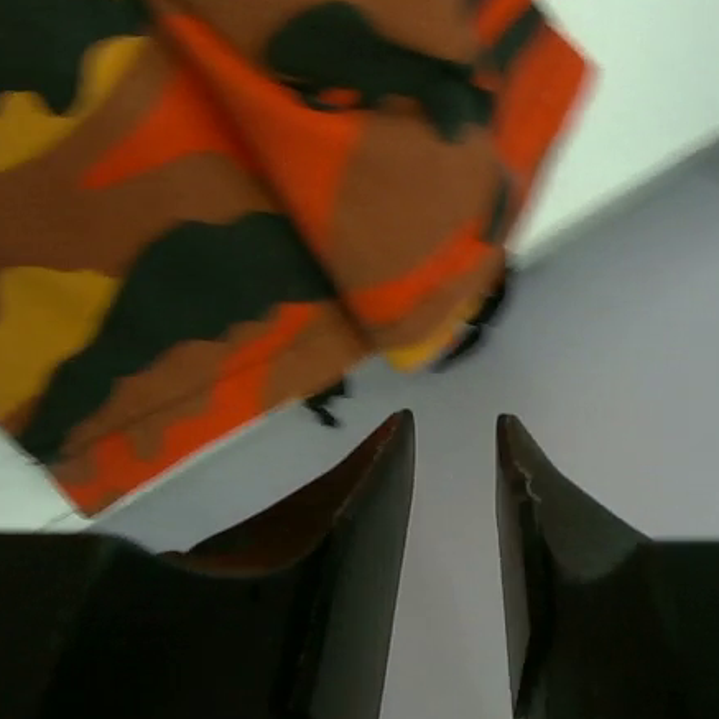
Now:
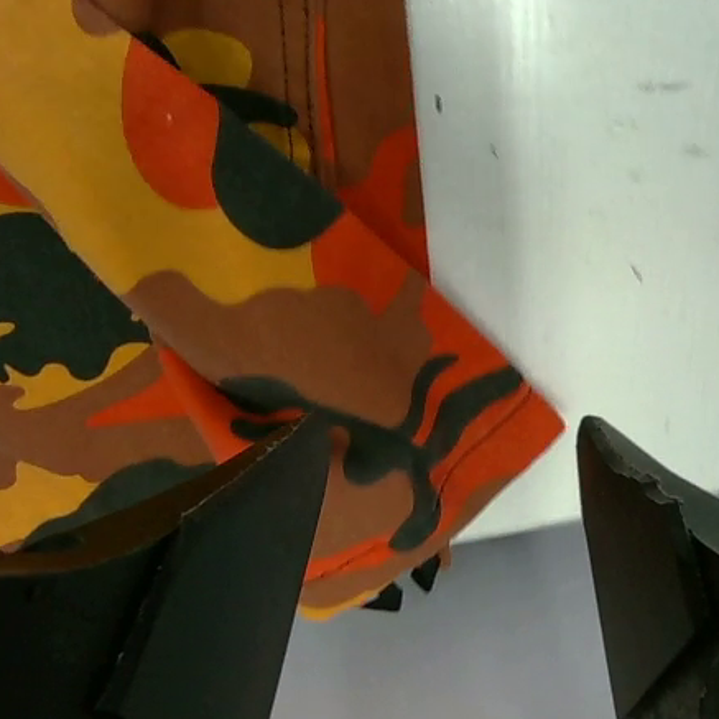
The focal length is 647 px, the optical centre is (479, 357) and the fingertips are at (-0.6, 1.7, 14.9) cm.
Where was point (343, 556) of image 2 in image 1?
[431, 266]
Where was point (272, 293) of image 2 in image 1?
out of view
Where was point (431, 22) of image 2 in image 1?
out of view
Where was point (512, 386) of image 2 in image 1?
[538, 27]
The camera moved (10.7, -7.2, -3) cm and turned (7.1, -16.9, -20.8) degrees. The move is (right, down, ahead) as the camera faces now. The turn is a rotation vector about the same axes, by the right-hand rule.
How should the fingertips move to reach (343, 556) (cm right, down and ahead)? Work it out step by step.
Same point in image 1: (431, 266)
Lens distortion: small
With the camera's turn undone = (431, 266) rotated by (-7.1, 16.9, 20.8) degrees = (642, 368)
Disparity in x = 642 - 343 = 299 px
Pixels from centre = 642 - 479 = 163 px
Depth = (focal length × move right - pixels from centre × move ahead) / disparity = (647 × 10.7 - 163 × (-3)) / 299 = (6922.9 - (-489)) / 299 = 7411.9 / 299 = 24.8 cm
Right of the camera = (x - centre x) × depth / focal length = (343 - 479) × 24.8 / 647 = -5.2 cm
Down from the camera = (y - centre y) × depth / focal length = (556 - 357) × 24.8 / 647 = 7.6 cm
Offset = (right, down, depth) - fingertips = (-5.2, 7.6, 24.8) - (-0.6, 1.7, 14.9) = (-4.6, 5.9, 9.9) cm
Between the fingers? no
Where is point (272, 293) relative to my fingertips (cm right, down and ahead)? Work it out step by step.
Same point in image 1: out of view, so can't triangulate
Depth ≈ 19.2 cm
Right of the camera = (x - centre x) × depth / focal length = (272 - 479) × 19.2 / 647 = -6.1 cm
Down from the camera = (y - centre y) × depth / focal length = (293 - 357) × 19.2 / 647 = -1.9 cm
Offset = (right, down, depth) - fingertips = (-6.1, -1.9, 19.2) - (-0.6, 1.7, 14.9) = (-5.5, -3.6, 4.3) cm
Between the fingers? no
